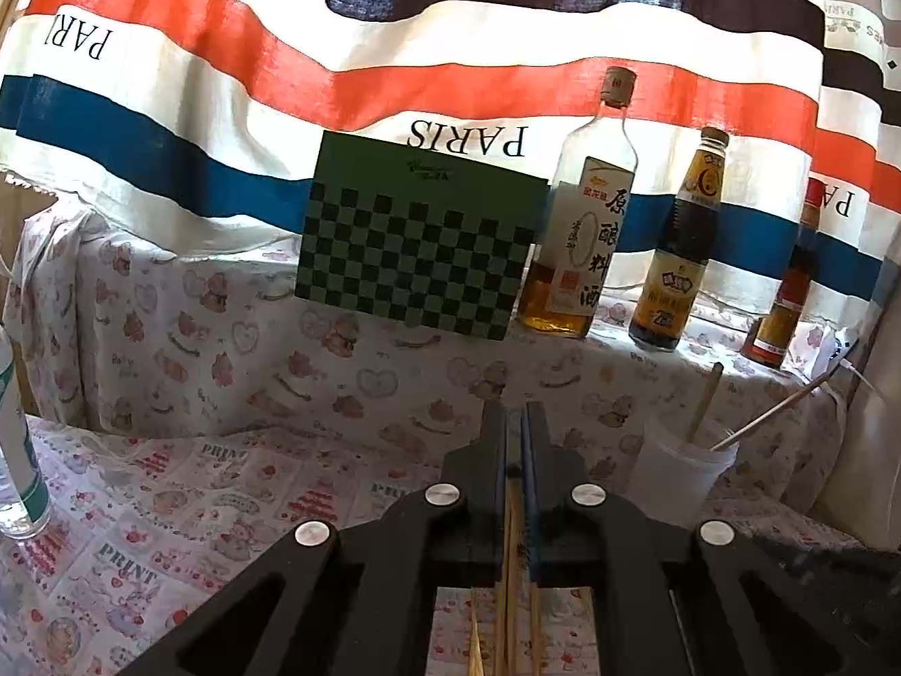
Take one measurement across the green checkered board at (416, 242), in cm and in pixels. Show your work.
Real span ≈ 13.2 cm
Edges: (396, 321), (439, 153)
Apparent span = √((439 − 396)² + (321 − 153)²) = 173 px
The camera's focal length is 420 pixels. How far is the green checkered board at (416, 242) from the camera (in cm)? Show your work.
Depth = focal length × real span ÷ apparent span = 420 × 13.2 ÷ 173 = 32.0 cm
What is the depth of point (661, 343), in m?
0.42
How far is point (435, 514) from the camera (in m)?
0.07
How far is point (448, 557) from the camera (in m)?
0.07
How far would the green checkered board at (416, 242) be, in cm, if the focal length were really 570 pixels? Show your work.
Depth = focal length × real span ÷ apparent span = 570 × 13.2 ÷ 173 = 43.5 cm
